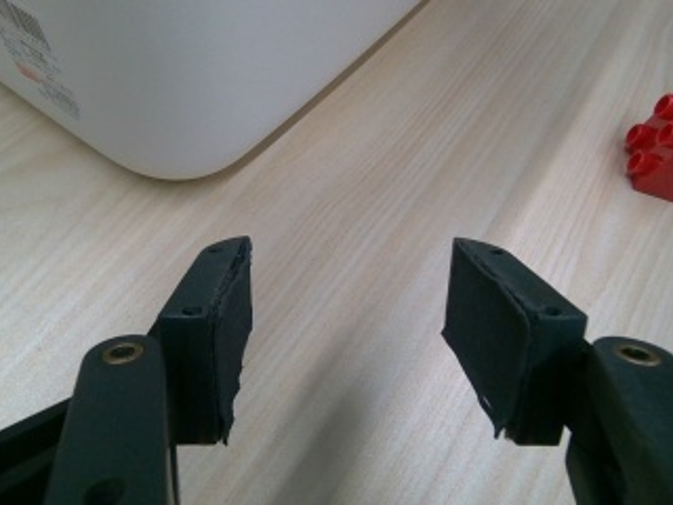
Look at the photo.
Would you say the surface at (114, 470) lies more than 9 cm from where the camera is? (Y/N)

N

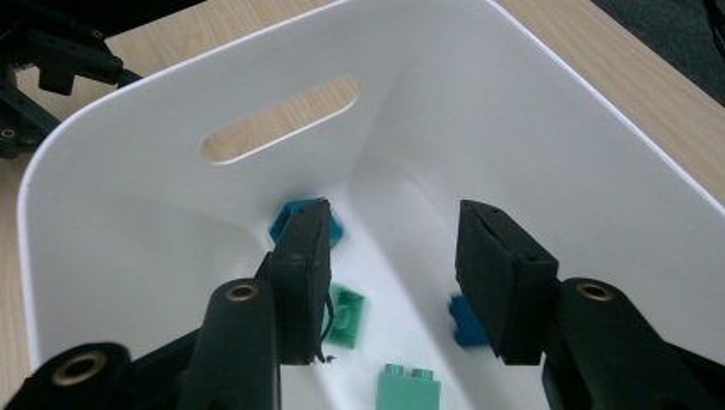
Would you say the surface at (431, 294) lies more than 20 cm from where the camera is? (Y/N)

Y

